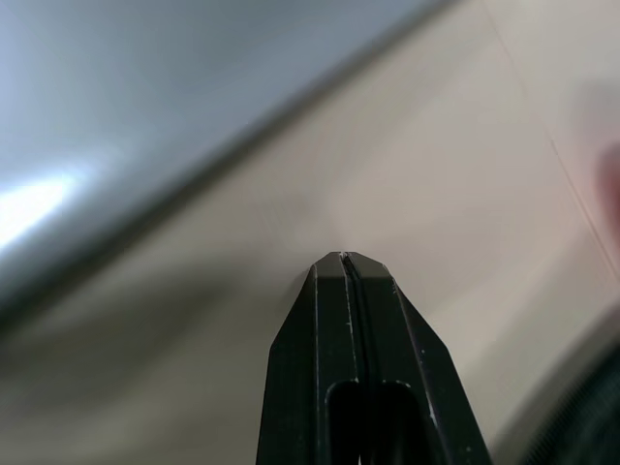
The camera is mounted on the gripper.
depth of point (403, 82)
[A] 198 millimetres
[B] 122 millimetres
B
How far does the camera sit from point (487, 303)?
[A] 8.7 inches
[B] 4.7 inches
B
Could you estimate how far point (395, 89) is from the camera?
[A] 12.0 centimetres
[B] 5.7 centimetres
A
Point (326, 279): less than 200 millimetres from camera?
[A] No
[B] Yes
B
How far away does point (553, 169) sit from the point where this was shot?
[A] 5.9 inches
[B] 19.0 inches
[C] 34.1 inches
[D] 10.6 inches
A
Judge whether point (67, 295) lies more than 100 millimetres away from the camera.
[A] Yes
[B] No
B
